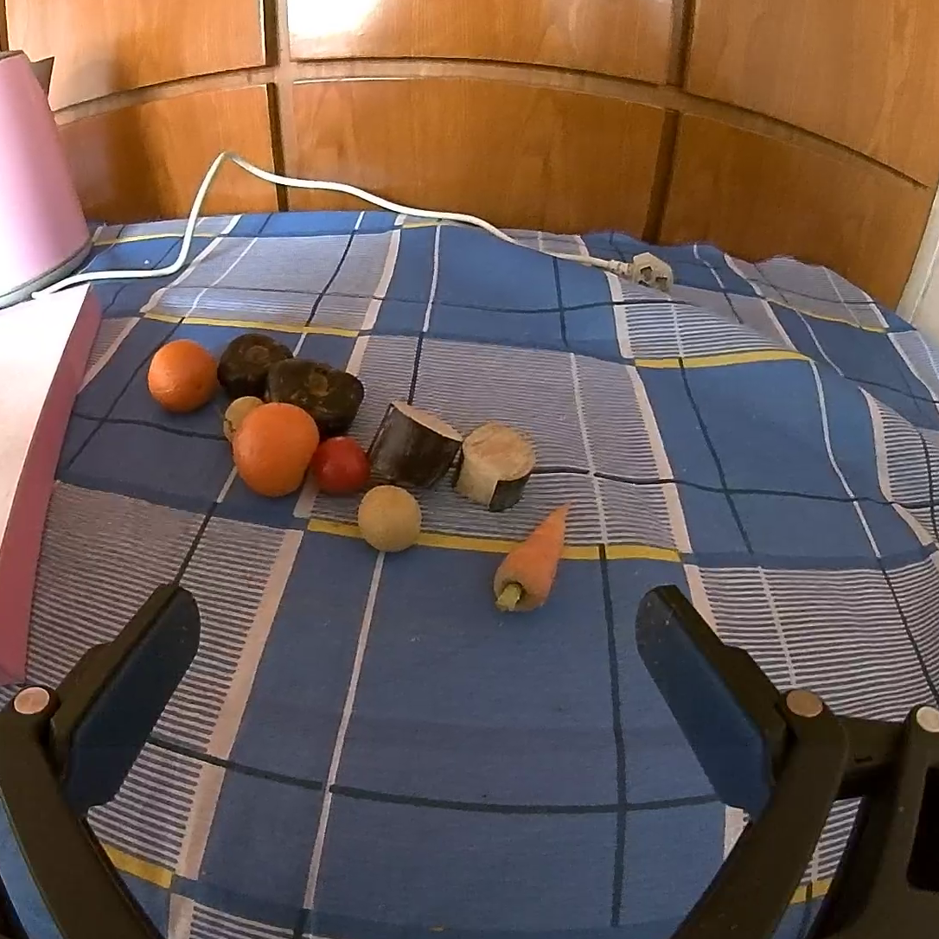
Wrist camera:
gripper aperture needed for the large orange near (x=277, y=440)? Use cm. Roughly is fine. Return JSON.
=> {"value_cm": 3}
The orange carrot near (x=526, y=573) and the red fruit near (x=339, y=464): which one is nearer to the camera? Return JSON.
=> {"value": "orange carrot"}
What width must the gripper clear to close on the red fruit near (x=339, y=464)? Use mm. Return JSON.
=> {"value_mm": 25}
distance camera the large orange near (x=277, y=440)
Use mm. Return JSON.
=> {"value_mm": 214}
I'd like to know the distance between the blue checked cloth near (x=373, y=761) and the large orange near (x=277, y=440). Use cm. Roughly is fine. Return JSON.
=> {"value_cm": 13}
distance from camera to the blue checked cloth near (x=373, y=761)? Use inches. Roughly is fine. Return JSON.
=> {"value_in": 6}
